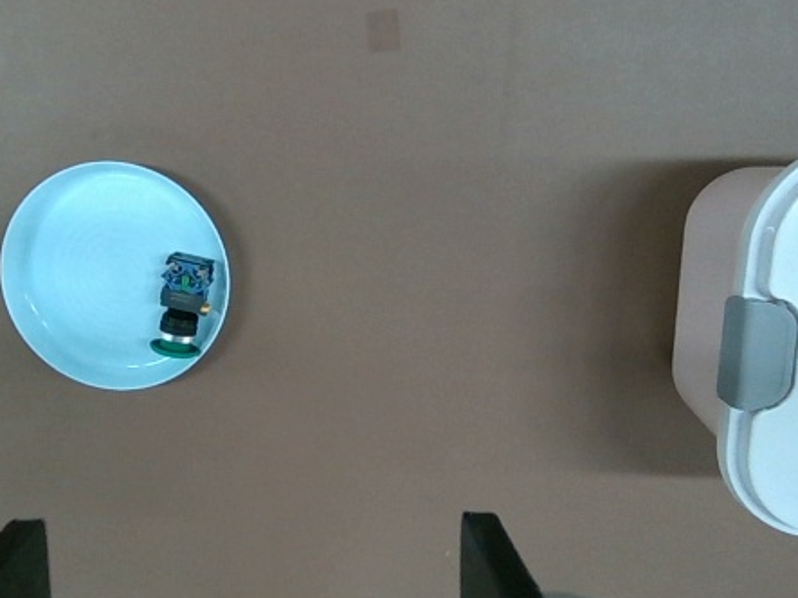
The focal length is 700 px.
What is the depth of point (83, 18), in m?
0.528
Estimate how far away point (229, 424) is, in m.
0.583
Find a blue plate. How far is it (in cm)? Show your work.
Location: (90, 238)
Opposite edges: (115, 163), (115, 388)
Size in the image = 388 - 163 = 225 px
True size ≈ 18.2 cm
Distance from the camera = focal length * true size / size in the image = 700 * 18.2 / 225 = 56.6 cm
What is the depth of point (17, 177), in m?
0.556
